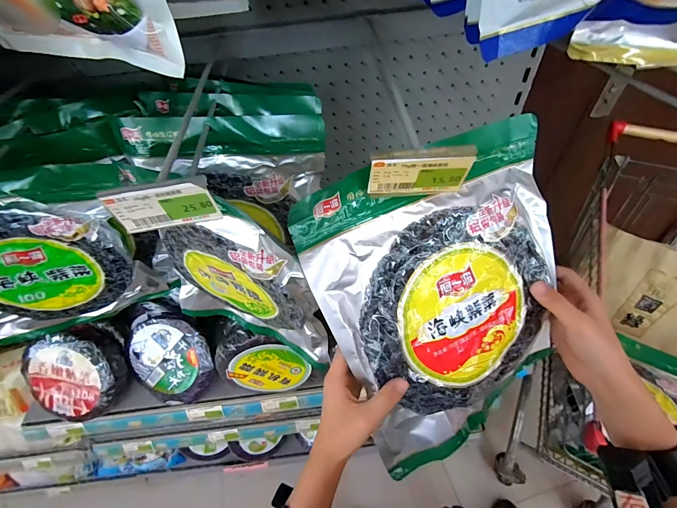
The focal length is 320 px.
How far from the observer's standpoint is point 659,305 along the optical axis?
2.607 ft

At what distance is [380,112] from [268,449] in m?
1.05

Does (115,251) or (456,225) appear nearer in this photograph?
(456,225)

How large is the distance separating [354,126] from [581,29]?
16.50 inches

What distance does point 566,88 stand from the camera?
1006mm

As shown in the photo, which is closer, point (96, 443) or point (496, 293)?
point (496, 293)

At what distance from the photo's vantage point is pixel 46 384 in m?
0.66

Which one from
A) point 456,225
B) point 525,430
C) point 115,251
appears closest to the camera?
point 456,225

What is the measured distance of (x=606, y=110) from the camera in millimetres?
1022

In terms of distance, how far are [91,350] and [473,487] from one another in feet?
4.05

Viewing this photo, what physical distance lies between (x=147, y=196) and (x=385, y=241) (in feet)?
0.65

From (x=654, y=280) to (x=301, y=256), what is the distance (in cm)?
98.0

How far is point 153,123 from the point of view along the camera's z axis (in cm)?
38.1

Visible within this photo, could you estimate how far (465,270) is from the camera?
1.011ft

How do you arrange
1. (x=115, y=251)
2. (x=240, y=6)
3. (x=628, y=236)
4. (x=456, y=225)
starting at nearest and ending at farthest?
(x=456, y=225) → (x=240, y=6) → (x=115, y=251) → (x=628, y=236)

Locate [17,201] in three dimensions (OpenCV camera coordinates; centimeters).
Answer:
(-38.3, -6.3, 37.7)

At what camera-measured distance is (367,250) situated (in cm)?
28.5

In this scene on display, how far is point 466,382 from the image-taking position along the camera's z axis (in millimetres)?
324

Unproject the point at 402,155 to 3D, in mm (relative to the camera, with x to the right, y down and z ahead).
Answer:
(48, -74, 239)

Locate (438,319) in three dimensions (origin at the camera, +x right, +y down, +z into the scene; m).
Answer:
(0.097, 0.064, 0.307)

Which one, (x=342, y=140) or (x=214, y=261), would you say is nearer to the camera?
(x=214, y=261)

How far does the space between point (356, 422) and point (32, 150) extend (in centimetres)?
51.0

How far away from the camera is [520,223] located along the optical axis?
321mm
